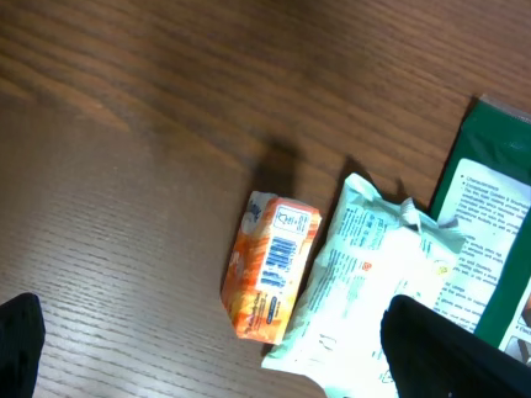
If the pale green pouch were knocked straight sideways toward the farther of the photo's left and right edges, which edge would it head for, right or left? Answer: Left
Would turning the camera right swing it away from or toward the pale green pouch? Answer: Toward
